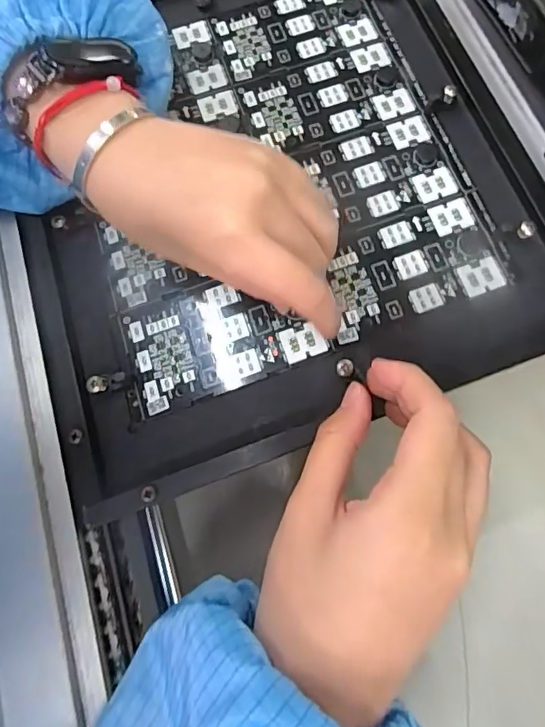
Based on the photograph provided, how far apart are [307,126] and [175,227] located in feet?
0.436

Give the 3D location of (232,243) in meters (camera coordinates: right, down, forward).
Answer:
(-0.015, -0.046, 0.185)

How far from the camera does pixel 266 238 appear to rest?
0.616 feet

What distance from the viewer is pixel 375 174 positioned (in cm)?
27.2

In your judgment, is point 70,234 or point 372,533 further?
point 70,234

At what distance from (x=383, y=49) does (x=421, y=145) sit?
7.1 cm

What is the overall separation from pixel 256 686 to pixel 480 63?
1.021 ft

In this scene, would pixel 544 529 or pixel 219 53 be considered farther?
pixel 544 529

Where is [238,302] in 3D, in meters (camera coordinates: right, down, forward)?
(-0.017, -0.036, 0.268)

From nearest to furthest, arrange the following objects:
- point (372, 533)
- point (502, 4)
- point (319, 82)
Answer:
point (372, 533) < point (502, 4) < point (319, 82)

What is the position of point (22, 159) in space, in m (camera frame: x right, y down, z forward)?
(-0.122, -0.102, 0.236)

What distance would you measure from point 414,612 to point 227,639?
0.059m

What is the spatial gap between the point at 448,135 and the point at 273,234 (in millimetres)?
156

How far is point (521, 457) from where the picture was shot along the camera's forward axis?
35.4 cm

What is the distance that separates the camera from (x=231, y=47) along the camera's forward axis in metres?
0.284

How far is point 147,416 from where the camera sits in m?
0.265

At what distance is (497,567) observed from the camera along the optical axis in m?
0.351

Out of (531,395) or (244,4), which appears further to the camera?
(531,395)

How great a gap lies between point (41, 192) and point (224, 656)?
207 mm

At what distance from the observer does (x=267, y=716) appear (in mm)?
171

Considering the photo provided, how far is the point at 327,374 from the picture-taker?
0.861 feet

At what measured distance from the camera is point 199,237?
188mm

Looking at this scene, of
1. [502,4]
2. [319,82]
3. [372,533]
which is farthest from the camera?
[319,82]
